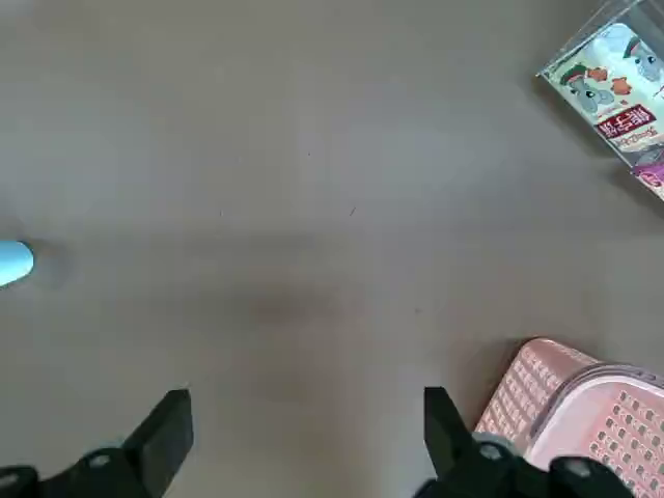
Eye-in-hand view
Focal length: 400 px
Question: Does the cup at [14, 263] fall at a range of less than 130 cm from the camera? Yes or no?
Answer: Yes.

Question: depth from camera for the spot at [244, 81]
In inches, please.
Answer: 21.9

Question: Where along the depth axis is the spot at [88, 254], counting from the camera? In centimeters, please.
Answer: 60.7

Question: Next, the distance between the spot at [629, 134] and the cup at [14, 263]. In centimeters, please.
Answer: 84.8

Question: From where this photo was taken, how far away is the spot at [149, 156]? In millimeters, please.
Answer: 580

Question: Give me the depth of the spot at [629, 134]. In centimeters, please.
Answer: 49.6

